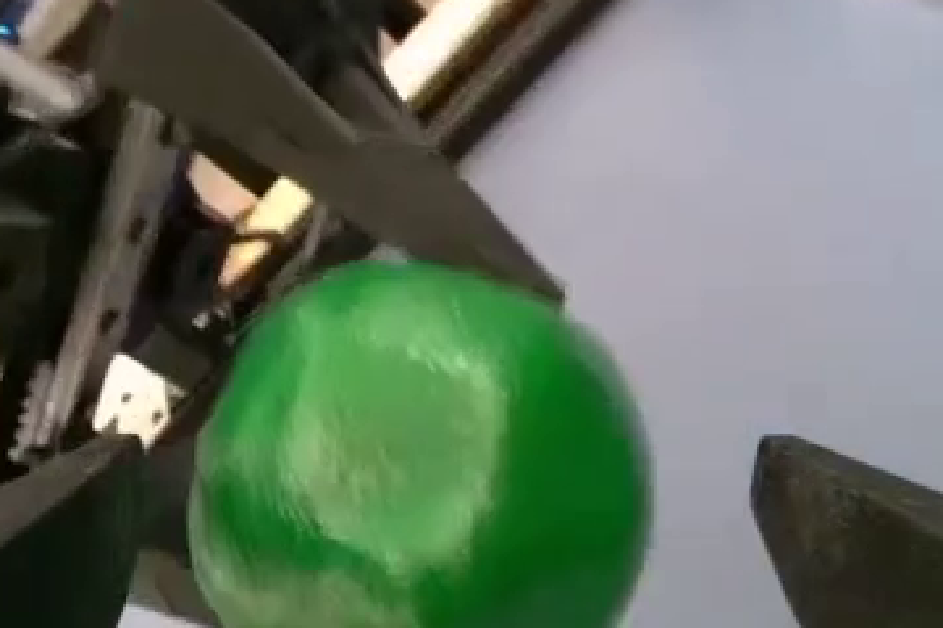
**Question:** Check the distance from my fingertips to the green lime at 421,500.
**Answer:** 0.6in

